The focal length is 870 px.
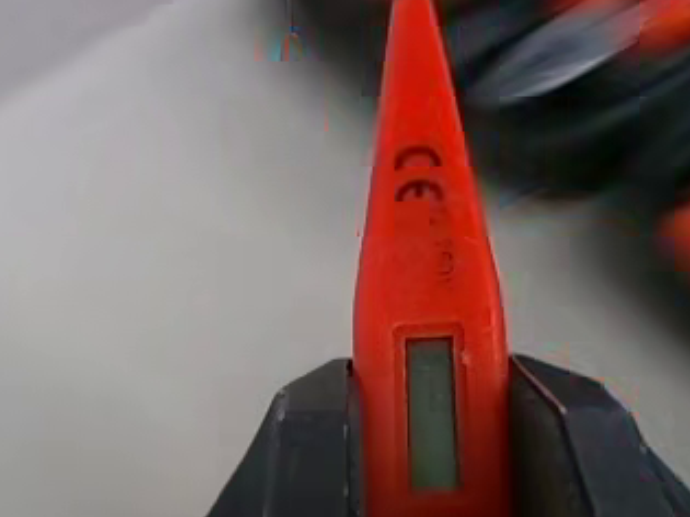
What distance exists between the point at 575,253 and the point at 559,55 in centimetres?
5.9

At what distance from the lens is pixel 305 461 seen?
0.245 ft

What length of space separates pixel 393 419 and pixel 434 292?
0.014 meters

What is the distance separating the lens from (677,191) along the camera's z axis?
0.195m

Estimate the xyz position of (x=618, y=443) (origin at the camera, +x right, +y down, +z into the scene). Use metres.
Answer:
(0.024, 0.016, 0.073)

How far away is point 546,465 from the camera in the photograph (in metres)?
0.075

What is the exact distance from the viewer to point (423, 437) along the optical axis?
0.273 feet

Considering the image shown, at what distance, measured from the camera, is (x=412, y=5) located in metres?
0.112

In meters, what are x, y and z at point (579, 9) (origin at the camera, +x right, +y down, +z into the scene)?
(0.061, -0.064, 0.231)

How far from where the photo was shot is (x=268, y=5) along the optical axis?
0.814ft

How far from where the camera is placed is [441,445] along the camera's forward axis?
83mm

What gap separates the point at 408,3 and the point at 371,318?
0.045 meters

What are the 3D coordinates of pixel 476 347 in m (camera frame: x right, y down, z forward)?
(0.013, 0.009, 0.087)

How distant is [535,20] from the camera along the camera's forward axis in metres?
0.230

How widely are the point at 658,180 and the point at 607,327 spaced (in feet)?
0.141

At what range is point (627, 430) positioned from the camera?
0.246ft
